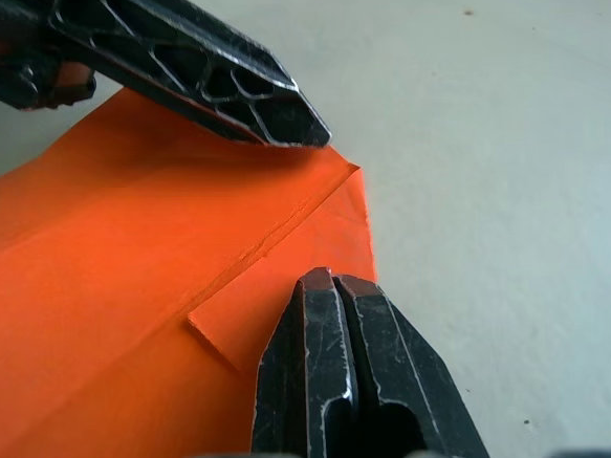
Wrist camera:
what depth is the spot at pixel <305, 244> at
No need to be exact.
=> Close to 11 centimeters.
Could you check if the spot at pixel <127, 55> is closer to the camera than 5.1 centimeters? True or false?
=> false
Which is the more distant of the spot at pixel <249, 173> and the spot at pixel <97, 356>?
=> The spot at pixel <249, 173> is the more distant one.
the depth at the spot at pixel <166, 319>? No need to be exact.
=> Roughly 10 centimeters.
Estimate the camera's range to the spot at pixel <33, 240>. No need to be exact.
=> It's 11 centimeters away.
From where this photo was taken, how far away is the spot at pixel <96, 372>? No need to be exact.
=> It's 9 centimeters away.
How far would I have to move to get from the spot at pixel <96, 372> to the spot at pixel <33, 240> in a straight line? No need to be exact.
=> That's roughly 4 centimeters.
